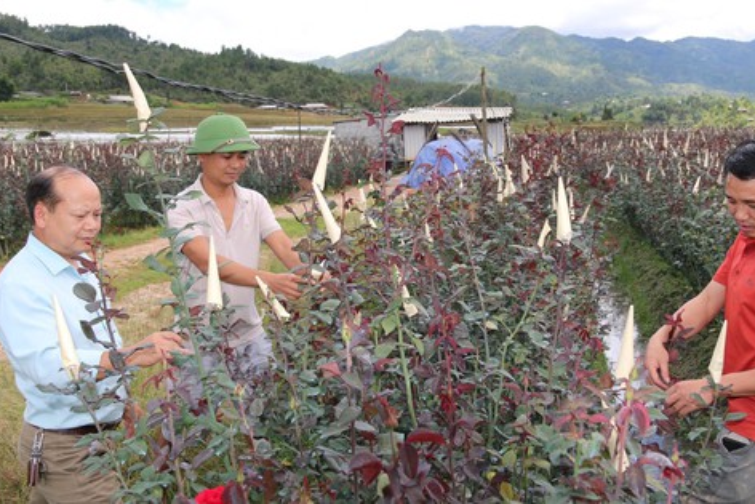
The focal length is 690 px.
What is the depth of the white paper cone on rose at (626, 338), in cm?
133.3
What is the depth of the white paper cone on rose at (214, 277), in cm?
171.0
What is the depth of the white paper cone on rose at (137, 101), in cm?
170.1
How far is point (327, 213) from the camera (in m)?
1.771
